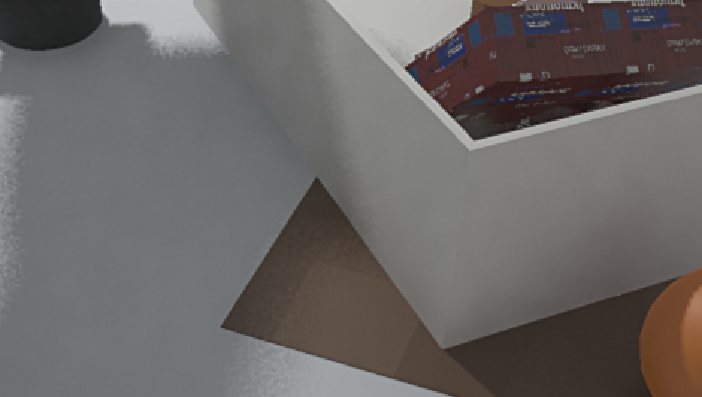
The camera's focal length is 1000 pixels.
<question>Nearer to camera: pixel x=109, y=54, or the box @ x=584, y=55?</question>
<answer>box @ x=584, y=55</answer>
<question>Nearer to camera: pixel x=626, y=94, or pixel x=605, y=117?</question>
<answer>pixel x=605, y=117</answer>
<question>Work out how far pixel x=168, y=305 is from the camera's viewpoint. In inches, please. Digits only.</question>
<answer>20.4</answer>
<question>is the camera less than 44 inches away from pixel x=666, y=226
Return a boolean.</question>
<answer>True</answer>
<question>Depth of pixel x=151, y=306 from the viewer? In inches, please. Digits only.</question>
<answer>20.3</answer>
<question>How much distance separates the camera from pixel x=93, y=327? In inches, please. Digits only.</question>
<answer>19.8</answer>
